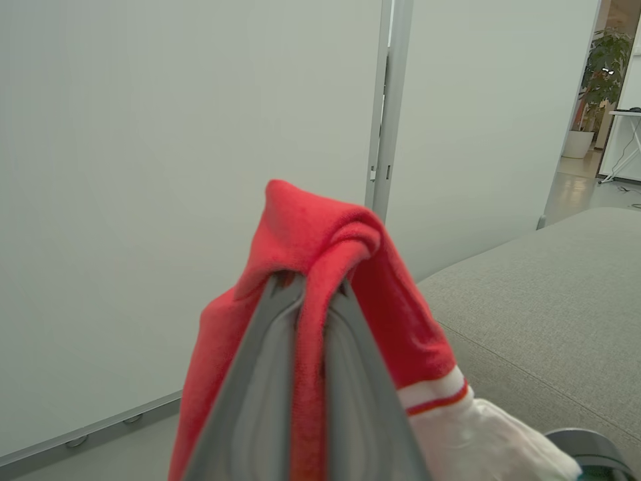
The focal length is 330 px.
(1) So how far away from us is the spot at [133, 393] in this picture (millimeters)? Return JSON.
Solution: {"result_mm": 587}
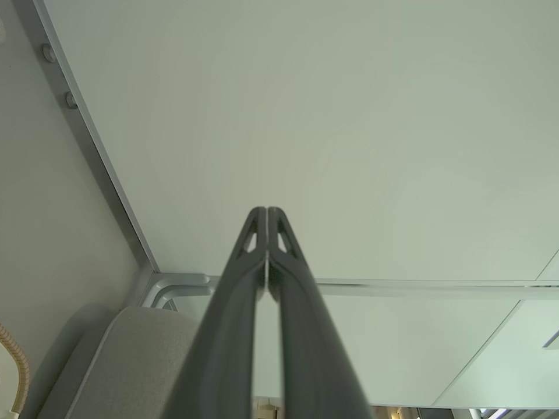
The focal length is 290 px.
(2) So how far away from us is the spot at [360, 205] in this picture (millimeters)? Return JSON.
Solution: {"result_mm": 679}
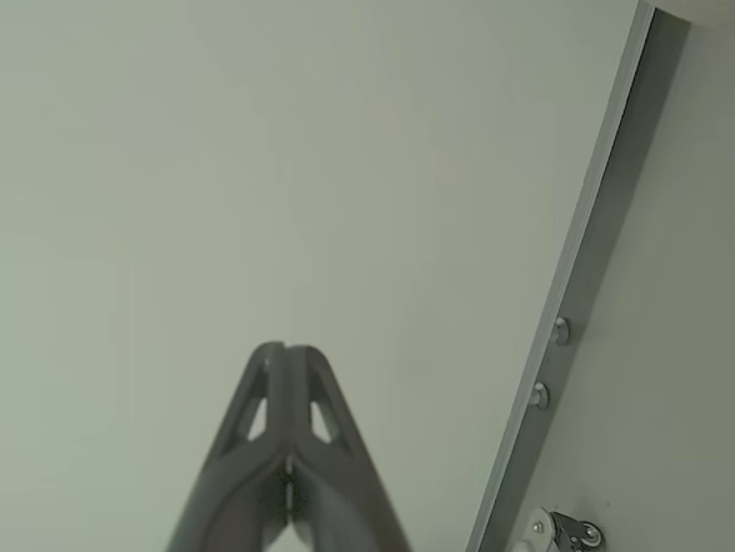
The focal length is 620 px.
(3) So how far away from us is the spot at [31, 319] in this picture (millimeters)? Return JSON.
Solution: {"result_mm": 622}
